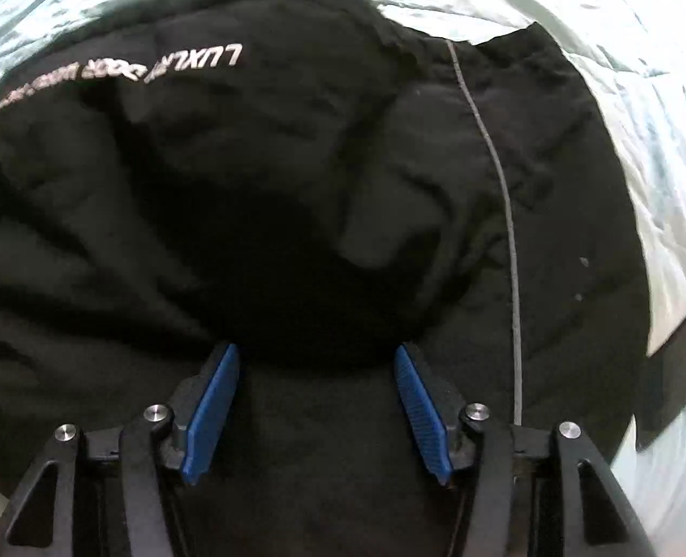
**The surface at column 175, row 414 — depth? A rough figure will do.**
7 cm.

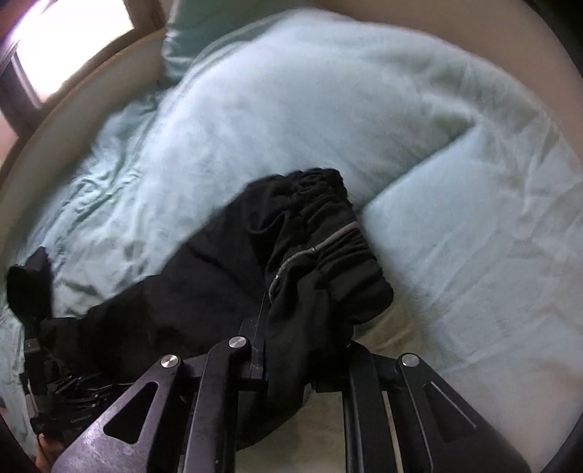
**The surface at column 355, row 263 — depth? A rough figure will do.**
9 cm.

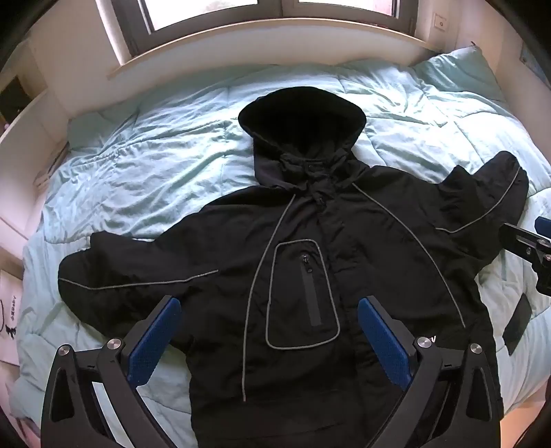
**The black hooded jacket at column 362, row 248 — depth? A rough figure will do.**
32 cm.

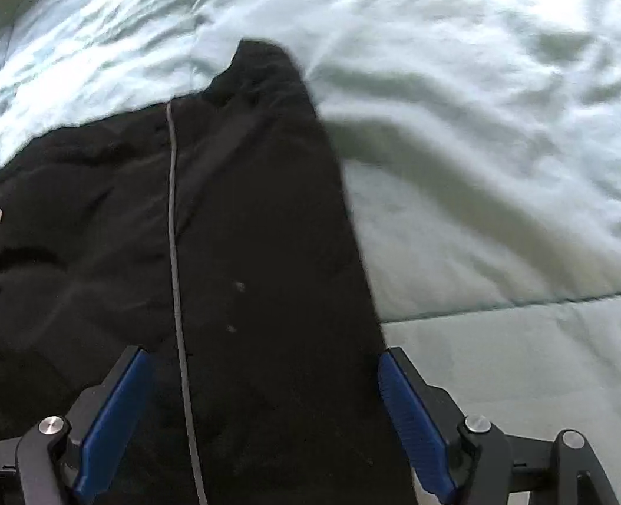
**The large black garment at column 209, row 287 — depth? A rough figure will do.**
14 cm.

